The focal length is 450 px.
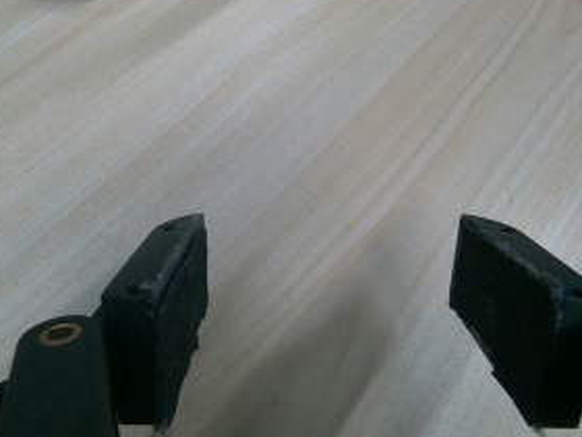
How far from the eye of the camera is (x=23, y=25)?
0.144 m

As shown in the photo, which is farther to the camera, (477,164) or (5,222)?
(477,164)

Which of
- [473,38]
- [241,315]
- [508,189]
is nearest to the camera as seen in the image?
[241,315]

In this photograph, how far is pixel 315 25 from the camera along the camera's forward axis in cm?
16.0

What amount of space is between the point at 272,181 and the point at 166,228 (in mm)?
52

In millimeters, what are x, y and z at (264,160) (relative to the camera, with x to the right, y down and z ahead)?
(-8, -18, 139)

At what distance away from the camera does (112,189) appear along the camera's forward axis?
0.426 feet

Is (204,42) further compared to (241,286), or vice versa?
(204,42)

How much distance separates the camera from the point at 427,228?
139mm

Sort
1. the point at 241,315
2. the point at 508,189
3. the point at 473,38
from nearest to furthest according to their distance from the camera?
the point at 241,315
the point at 508,189
the point at 473,38

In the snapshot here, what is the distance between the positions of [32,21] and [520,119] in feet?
0.552

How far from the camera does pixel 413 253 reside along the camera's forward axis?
0.135 meters

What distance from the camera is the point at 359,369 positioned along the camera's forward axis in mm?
121

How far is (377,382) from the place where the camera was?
4.76 inches

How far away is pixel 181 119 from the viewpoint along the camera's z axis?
0.461 feet

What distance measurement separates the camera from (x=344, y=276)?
0.427ft

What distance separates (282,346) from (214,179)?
0.173 ft

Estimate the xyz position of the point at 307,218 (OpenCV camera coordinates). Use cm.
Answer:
(0.5, 0.0, 13.5)

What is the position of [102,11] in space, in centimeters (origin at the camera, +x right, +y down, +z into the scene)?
(-6.3, -6.9, 15.0)

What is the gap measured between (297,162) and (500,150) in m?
0.071

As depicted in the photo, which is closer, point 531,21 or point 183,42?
point 183,42

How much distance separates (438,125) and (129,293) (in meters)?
0.121

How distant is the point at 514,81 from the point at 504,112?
0.050ft
